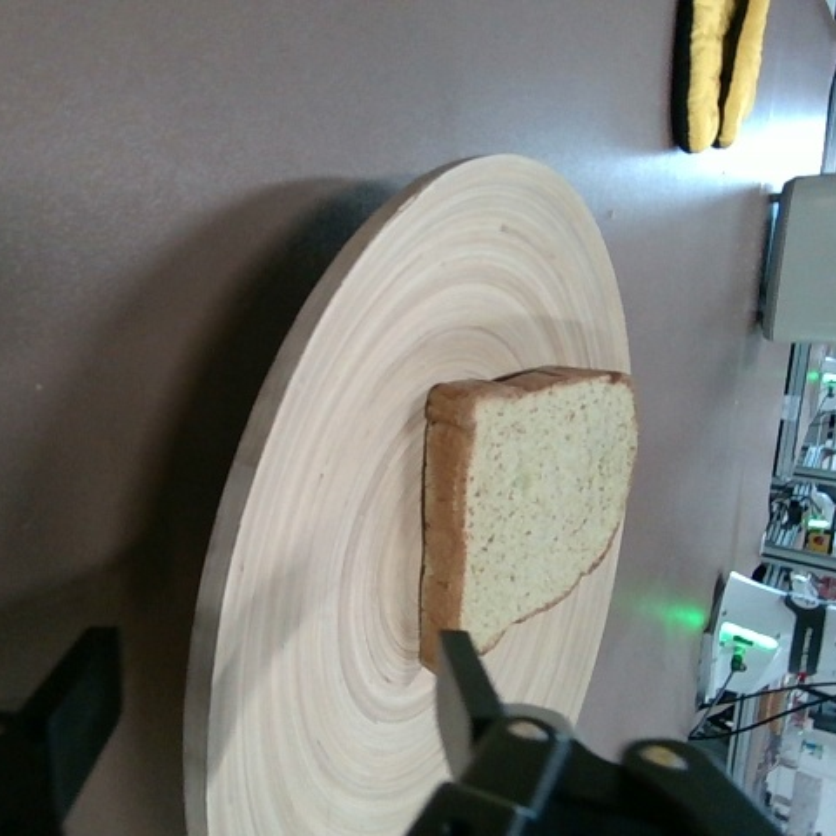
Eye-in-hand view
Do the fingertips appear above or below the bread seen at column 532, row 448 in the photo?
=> below
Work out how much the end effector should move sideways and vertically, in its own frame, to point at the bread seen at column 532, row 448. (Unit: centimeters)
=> 9.6 cm to the right, 4.3 cm up
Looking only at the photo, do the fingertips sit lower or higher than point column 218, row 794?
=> higher
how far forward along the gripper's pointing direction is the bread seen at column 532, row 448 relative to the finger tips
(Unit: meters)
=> approx. 0.113 m
